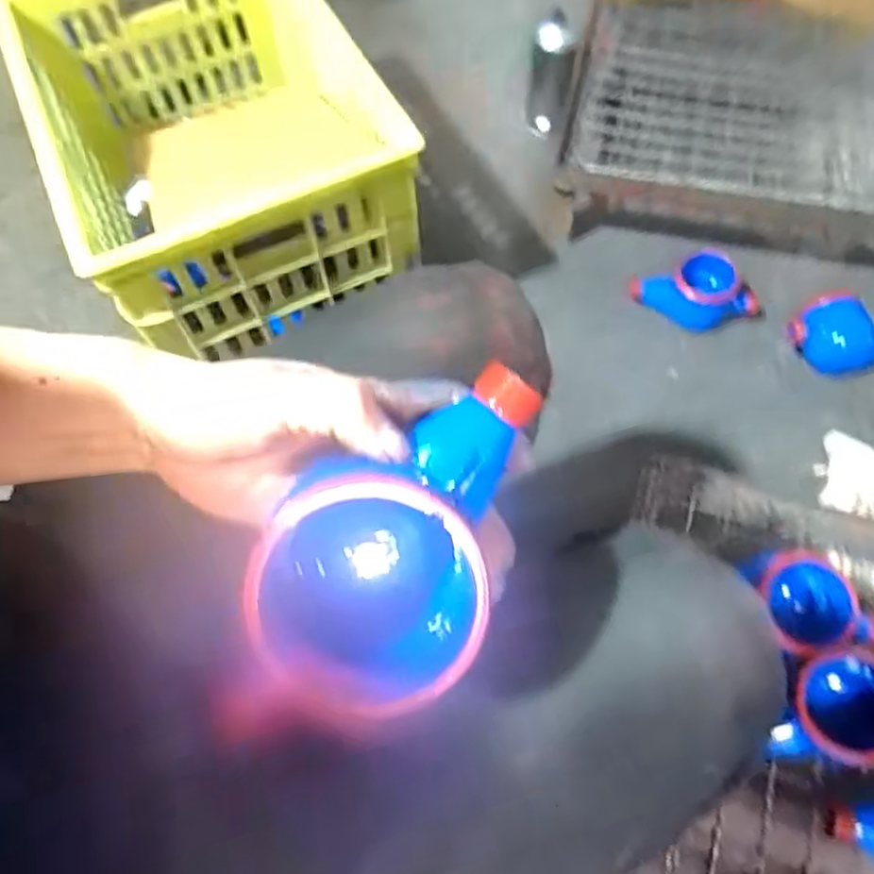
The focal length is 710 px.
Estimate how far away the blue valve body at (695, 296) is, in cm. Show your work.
Opposite edges: (636, 302), (731, 260)
Real size ≈ 13.5 cm
Size in the image = √((731 - 636)² + (302 - 260)²) = 104 px
Distance = focal length · real size / size in the image = 710 · 13.5 / 104 = 92.2 cm
